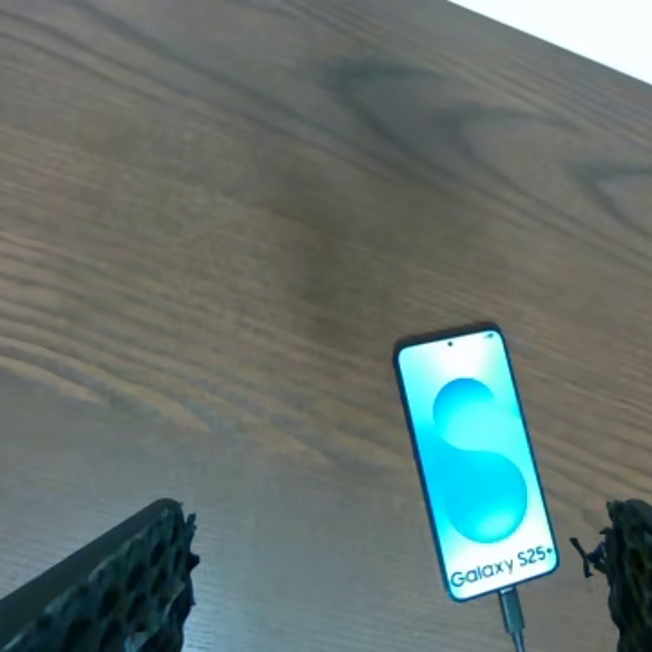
To bring the tool in line with the phone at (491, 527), nudge it right.
The phone lies at roughly 36 cm from the camera.
